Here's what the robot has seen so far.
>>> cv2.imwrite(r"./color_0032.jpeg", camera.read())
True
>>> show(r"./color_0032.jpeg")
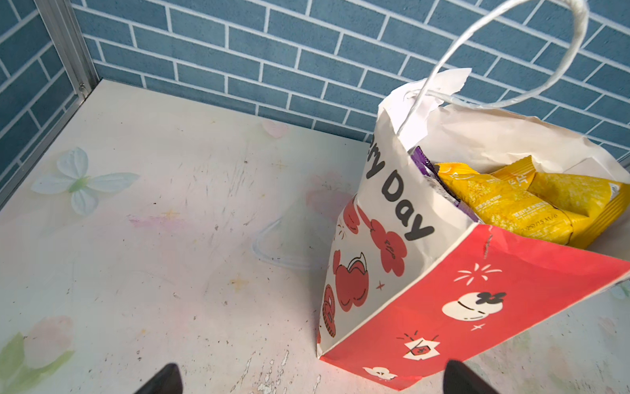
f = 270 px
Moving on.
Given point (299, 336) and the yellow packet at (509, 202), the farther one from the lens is point (299, 336).
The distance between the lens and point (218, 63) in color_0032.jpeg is 499 millimeters.
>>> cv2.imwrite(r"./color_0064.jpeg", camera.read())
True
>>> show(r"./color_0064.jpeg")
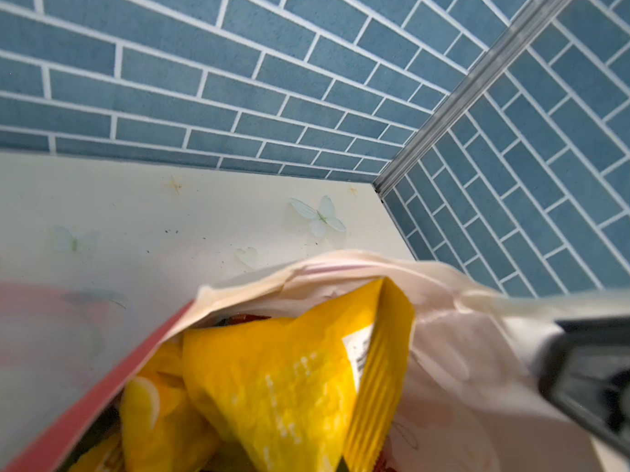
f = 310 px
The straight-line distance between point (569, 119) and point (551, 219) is 151 millimeters.
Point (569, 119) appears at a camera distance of 543 millimeters.
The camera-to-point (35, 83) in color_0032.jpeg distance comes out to 432 millimeters.
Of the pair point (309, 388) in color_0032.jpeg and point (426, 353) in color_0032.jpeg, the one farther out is point (309, 388) in color_0032.jpeg.
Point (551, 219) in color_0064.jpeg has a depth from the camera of 556 millimeters.
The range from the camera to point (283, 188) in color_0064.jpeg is 542 millimeters.
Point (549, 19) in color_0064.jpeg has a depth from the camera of 562 millimeters.
